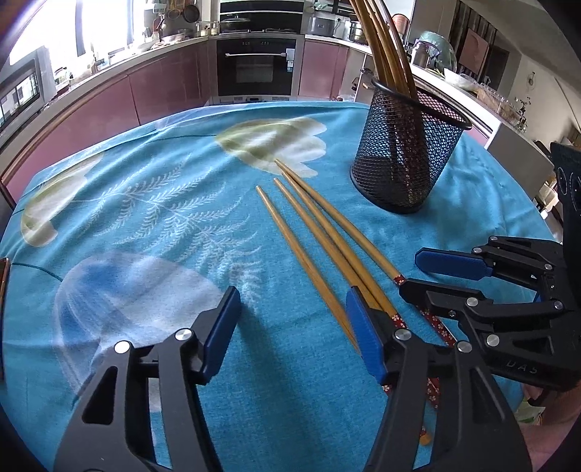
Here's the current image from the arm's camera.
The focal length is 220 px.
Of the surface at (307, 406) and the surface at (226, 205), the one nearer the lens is the surface at (307, 406).
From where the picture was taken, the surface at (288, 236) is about 15.5 cm away.
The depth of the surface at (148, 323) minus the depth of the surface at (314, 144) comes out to -12.8 cm.
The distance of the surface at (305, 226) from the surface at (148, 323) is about 12.5 cm.
